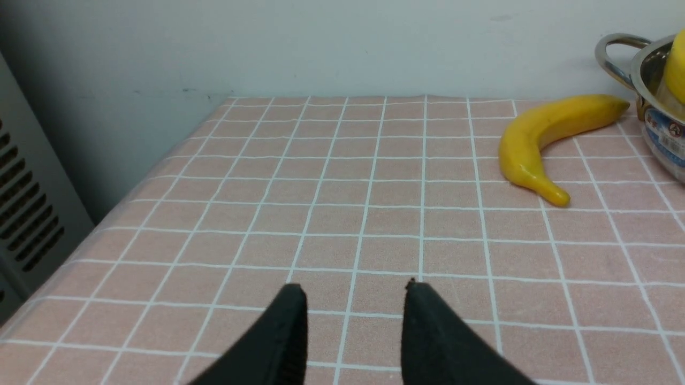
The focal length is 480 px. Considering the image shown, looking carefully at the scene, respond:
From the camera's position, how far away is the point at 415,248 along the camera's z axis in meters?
0.367

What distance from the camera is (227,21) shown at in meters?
0.567

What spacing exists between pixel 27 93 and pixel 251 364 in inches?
30.05

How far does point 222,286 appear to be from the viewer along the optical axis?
1.143 feet

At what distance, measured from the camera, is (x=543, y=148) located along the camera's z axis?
0.467 meters

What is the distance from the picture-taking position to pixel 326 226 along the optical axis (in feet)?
1.300

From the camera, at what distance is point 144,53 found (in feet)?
2.011

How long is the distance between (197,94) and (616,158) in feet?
1.617

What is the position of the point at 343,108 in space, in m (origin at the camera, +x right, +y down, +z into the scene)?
(-0.001, -0.107, 0.572)

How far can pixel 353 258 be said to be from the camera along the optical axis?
362mm

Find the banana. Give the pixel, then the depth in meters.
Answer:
[546,139], 0.449 meters

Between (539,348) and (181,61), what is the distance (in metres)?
0.525

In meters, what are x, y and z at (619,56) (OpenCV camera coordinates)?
(0.295, -0.152, 0.520)

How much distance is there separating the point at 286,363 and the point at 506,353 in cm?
23.7

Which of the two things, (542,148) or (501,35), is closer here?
(542,148)

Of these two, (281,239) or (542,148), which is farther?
(542,148)

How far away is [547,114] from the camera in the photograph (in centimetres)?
45.8

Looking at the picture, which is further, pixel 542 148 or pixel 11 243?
pixel 11 243
